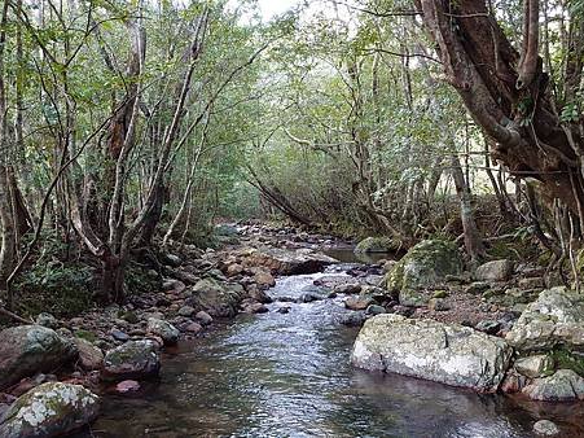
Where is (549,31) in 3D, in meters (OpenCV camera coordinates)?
(3.84, -2.79, 8.32)

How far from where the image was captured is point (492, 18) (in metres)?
6.96

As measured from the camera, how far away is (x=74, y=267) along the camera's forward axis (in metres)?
9.37

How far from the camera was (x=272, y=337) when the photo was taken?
8.98m

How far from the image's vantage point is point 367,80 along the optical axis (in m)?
18.2

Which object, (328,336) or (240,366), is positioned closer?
(240,366)

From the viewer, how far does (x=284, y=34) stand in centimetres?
1184

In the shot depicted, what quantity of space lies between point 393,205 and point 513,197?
156 inches

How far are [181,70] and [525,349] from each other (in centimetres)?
770

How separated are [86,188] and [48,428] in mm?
4933

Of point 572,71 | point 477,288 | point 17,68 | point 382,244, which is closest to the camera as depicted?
point 17,68

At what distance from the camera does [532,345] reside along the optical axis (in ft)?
21.9

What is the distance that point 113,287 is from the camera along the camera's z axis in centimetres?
982

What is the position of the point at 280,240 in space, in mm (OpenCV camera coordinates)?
(-513, 936, 24245)

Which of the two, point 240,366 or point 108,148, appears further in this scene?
point 108,148

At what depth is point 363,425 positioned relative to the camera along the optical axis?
5611 millimetres

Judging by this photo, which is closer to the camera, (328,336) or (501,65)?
(501,65)

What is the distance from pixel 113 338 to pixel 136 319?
1.00 meters

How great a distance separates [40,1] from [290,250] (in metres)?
11.9

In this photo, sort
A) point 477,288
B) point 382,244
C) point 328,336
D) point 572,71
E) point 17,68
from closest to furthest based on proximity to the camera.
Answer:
point 17,68 < point 572,71 < point 328,336 < point 477,288 < point 382,244

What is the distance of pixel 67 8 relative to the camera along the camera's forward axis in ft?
33.7

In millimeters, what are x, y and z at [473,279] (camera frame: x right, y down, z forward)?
(3880, 1290, 11911)

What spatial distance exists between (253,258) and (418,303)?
21.7ft
